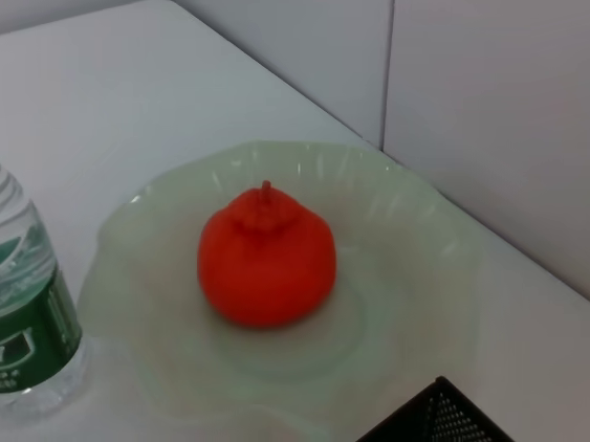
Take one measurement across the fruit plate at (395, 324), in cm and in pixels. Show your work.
True span ≈ 22.9 cm
Edge pixels: (86, 280), (475, 300)
Span in pixels = sqrt((475 - 86)^2 + (300 - 280)^2) = 390 px
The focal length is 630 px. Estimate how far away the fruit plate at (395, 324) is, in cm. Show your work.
Distance = focal length * true span / span in pixels = 630 * 22.9 / 390 = 37.0 cm
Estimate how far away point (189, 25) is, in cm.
71.2
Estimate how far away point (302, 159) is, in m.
0.439
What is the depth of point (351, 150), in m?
0.434
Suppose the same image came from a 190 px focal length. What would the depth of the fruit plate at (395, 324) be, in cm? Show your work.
Distance = focal length * true span / span in pixels = 190 * 22.9 / 390 = 11.2 cm
